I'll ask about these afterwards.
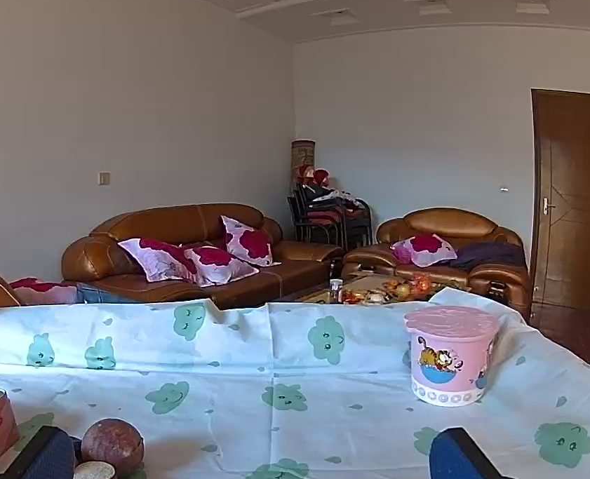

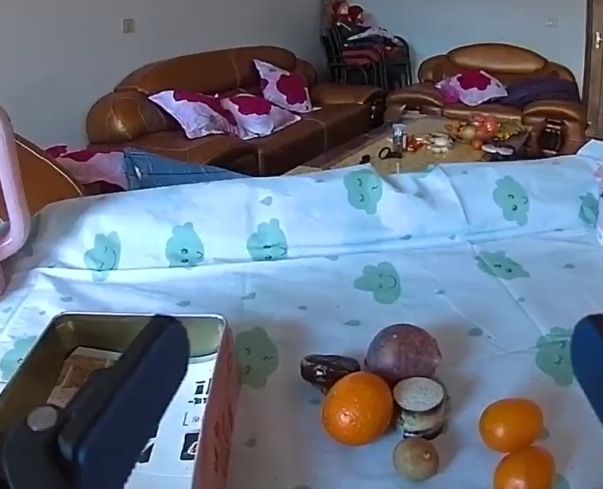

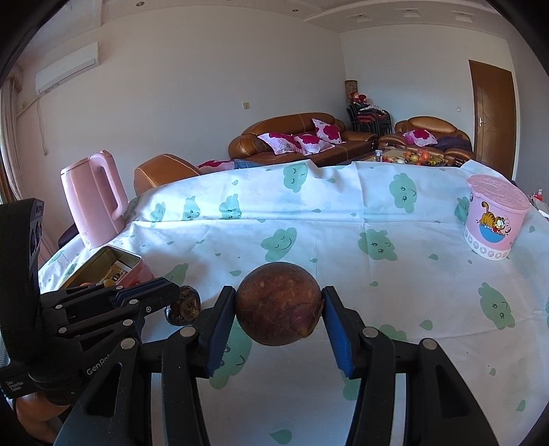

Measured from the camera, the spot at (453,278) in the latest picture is 0.17 metres away.
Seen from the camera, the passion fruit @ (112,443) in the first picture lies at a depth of 0.27 metres.
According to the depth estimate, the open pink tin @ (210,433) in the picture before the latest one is 0.24 metres from the camera.
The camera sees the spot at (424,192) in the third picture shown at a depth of 0.26 metres.
